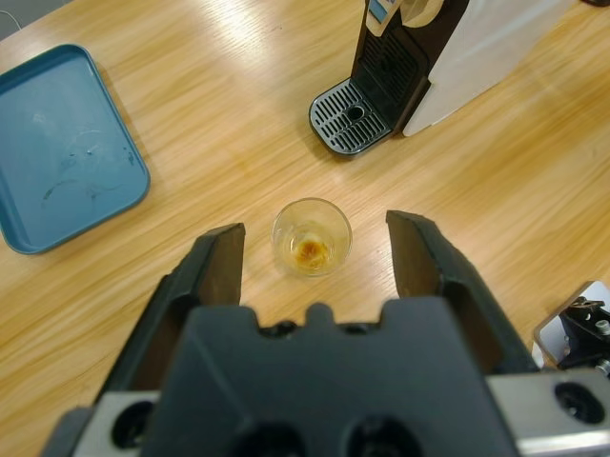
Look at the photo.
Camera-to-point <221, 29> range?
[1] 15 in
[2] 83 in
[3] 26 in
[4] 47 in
1
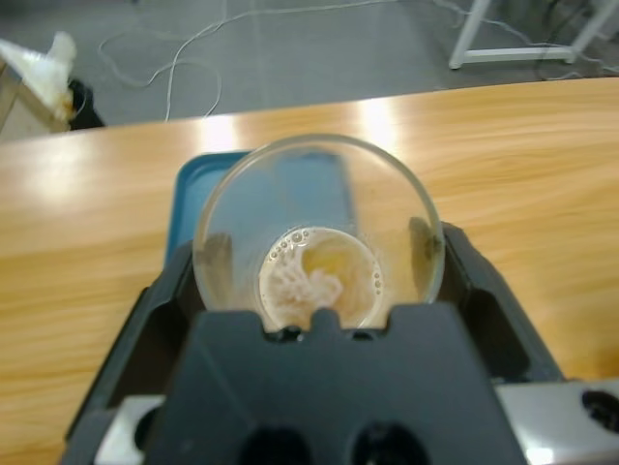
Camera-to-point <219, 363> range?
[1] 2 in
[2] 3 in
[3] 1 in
1
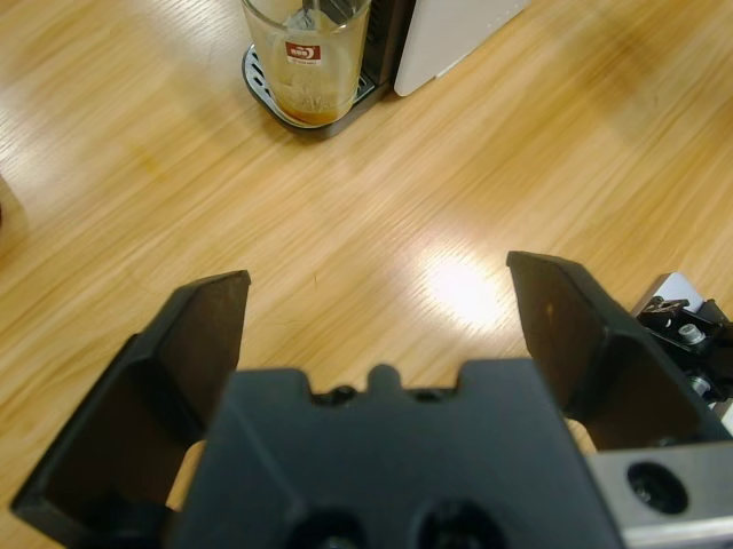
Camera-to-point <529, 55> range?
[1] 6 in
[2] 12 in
2
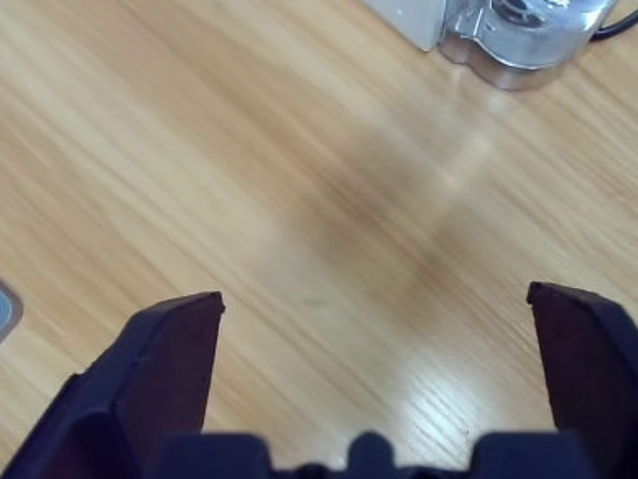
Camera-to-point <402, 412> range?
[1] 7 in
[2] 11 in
2
